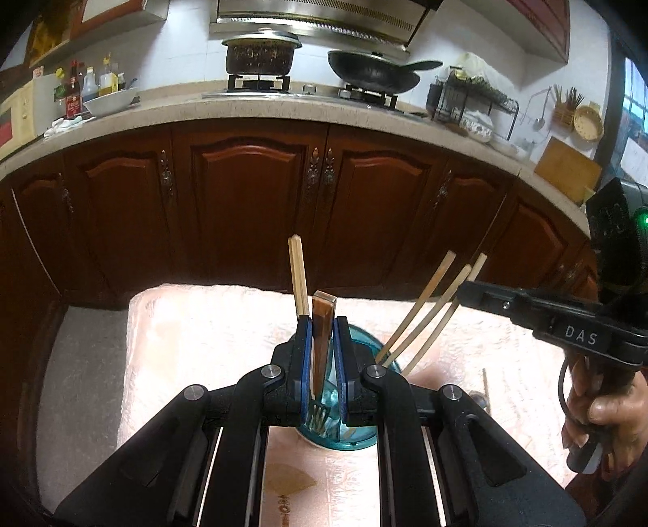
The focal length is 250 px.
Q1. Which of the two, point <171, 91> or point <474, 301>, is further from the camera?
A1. Between point <171, 91> and point <474, 301>, the more distant from the lens is point <171, 91>.

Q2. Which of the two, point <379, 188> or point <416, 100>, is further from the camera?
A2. Between point <379, 188> and point <416, 100>, the more distant from the lens is point <416, 100>.

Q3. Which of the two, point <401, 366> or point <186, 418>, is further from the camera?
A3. Between point <401, 366> and point <186, 418>, the more distant from the lens is point <401, 366>.

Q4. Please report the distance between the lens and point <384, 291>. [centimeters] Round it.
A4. Point <384, 291> appears at a camera distance of 105 centimeters.

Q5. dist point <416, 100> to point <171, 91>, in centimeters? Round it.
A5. Going straight from point <416, 100> to point <171, 91> covers 116 centimeters.

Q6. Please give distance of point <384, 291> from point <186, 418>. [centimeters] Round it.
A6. The real-world distance between point <384, 291> and point <186, 418> is approximately 104 centimeters.

